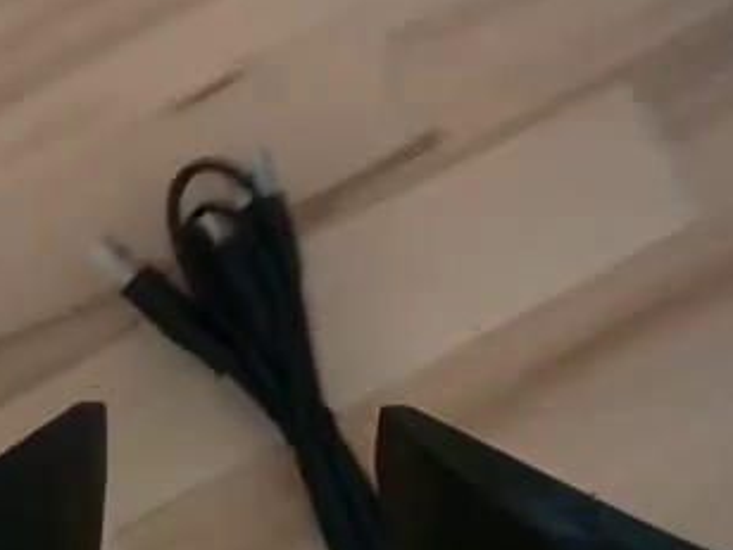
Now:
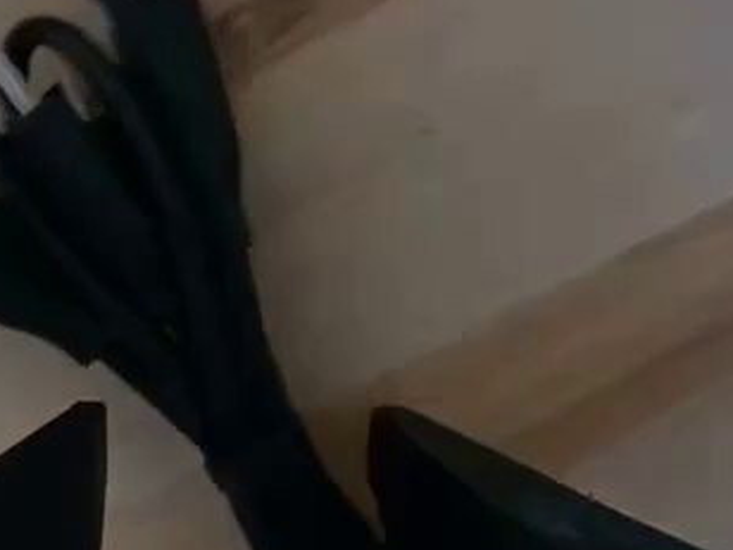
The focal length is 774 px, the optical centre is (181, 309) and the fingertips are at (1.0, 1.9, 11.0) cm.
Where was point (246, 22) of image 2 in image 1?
[306, 209]
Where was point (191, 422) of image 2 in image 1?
[282, 413]
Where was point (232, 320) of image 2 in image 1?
[303, 350]
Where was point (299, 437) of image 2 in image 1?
[333, 427]
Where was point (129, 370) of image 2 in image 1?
[246, 379]
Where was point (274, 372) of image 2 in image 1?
[317, 386]
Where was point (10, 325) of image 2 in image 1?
[187, 348]
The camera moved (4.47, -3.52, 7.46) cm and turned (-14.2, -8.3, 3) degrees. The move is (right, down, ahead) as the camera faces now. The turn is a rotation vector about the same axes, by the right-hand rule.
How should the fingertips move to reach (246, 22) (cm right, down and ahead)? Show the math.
Same point in image 1: (306, 209)
Lens distortion: small
Without the rotation = (306, 209) rotated by (14.2, 8.3, -3) degrees = (427, -15)
Disparity in x = 427 - 246 = 181 px
Pixels from centre = 427 - 181 = 246 px
Depth = (focal length * move right - pixels from centre * move ahead) / disparity = (774 * 4.47 - 246 * 7.46) / 181 = (3459.78 - 1835.16) / 181 = 1624.62 / 181 = 9.0 cm
Right of the camera = (x - centre x) * depth / focal length = (246 - 181) * 9.0 / 774 = 0.8 cm
Down from the camera = (y - centre y) * depth / focal length = (22 - 309) * 9.0 / 774 = -3.3 cm
Offset = (right, down, depth) - fingertips = (0.8, -3.3, 9.0) - (1.0, 1.9, 11.0) = (-0.2, -5.2, -2.0) cm
Would closing now pinch that exact spot? no
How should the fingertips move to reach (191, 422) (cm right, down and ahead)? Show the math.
Same point in image 1: (282, 413)
Lens distortion: small
Without the rotation = (282, 413) rotated by (14.2, 8.3, -3) degrees = (400, 212)
Disparity in y = 212 - 422 = -210 px
Pixels from centre = 212 - 309 = -97 px
Depth = (focal length * move down - pixels from centre * move ahead) / disparity = (774 * (-3.52) - (-97) * 7.46) / (-210) = (-2724.48 - (-723.62)) / (-210) = -2000.86 / (-210) = 9.5 cm
Right of the camera = (x - centre x) * depth / focal length = (191 - 181) * 9.5 / 774 = 0.1 cm
Down from the camera = (y - centre y) * depth / focal length = (422 - 309) * 9.5 / 774 = 1.4 cm
Offset = (right, down, depth) - fingertips = (0.1, 1.4, 9.5) - (1.0, 1.9, 11.0) = (-0.9, -0.5, -1.5) cm
Would closing now pinch that exact spot? yes
